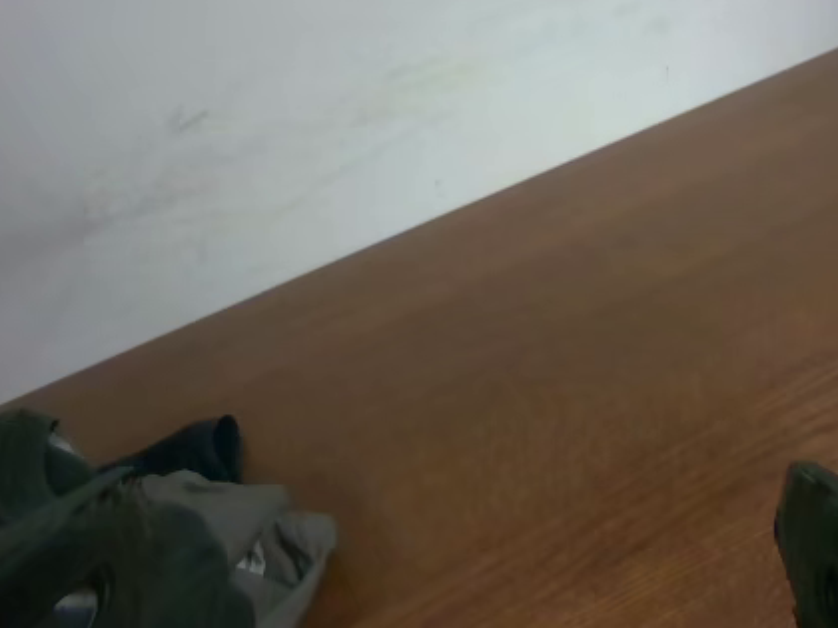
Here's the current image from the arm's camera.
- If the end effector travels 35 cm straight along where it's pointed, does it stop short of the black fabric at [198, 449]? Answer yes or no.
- No.
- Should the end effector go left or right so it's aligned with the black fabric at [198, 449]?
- Measured against the claw, the black fabric at [198, 449] lies left.
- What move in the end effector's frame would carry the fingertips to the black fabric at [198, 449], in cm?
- The TCP reaches the black fabric at [198, 449] after a tool-frame translation of 16.7 cm left, 20.3 cm down and 23.9 cm forward.
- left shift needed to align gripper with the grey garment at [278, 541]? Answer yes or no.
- Yes.
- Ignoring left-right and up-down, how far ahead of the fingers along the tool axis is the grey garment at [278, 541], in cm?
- For the fingertips to be even with the grey garment at [278, 541], the arm must advance 14.6 cm.
